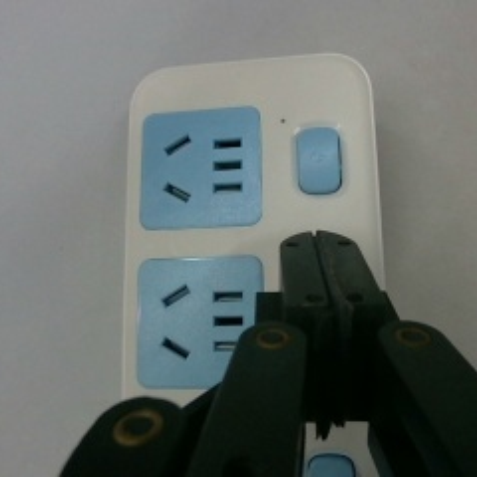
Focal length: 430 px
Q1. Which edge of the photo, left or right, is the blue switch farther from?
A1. Left.

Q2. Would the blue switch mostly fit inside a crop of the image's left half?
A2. No.

